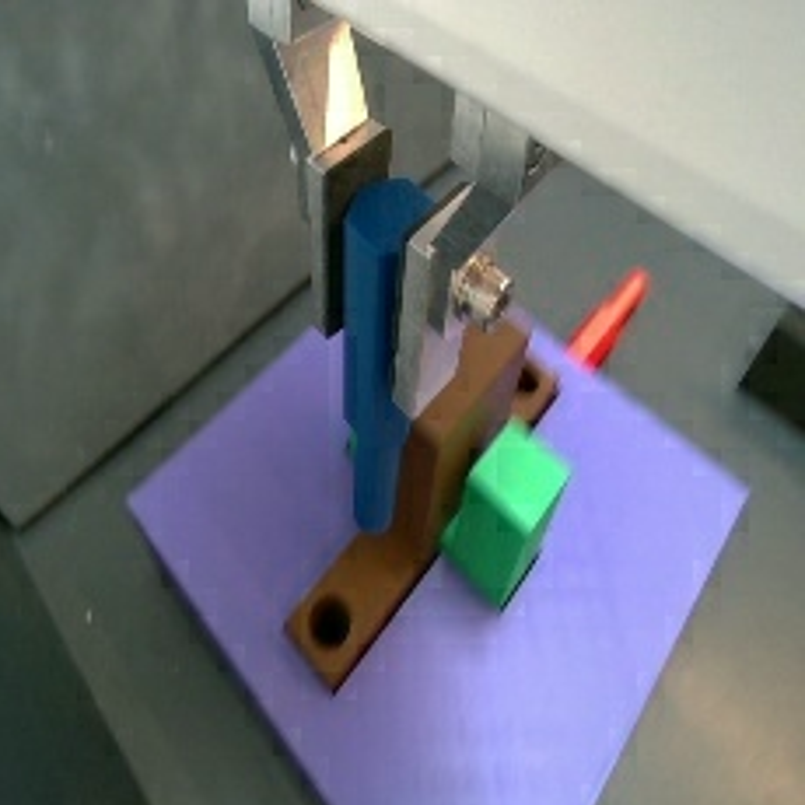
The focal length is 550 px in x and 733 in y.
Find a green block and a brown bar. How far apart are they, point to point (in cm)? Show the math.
Green block: pixel (502, 519), depth ≈ 22.1 cm
Brown bar: pixel (439, 474), depth ≈ 21.6 cm
Difference in the image plane ≈ 3.0 cm
Depth difference = 22.1 - 21.6 = 0.5 cm
Distance = √(difference in the image plane² + depth difference²) = √(3.0² + 0.5²) = 3.0 cm
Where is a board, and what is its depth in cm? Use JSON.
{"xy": [225, 526], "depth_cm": 27.7}
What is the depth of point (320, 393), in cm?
31.6
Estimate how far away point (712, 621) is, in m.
0.31
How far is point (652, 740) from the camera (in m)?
0.28
